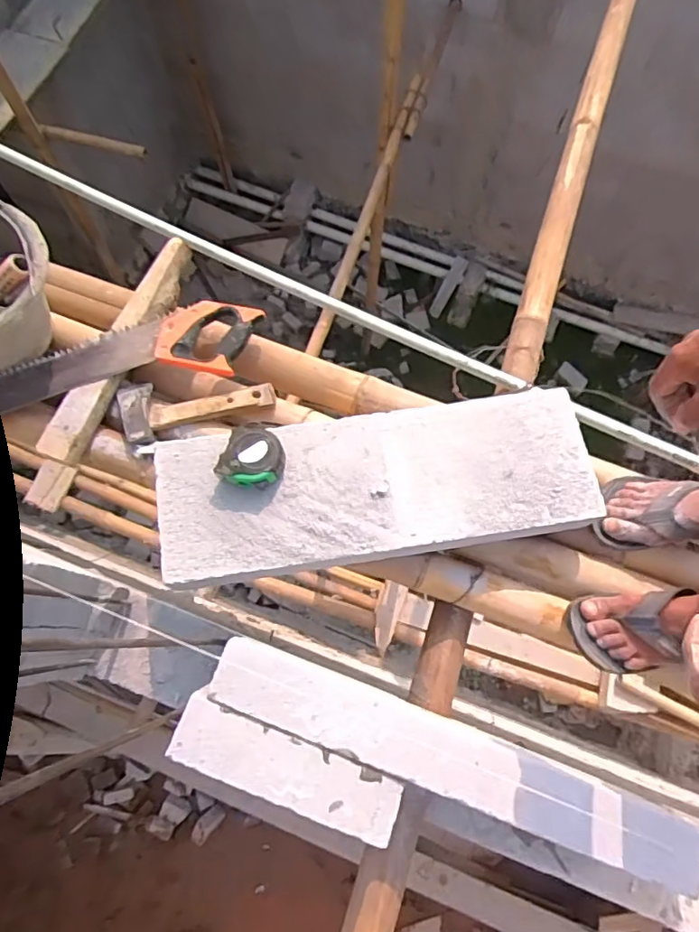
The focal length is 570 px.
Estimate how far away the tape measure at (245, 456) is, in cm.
76.2
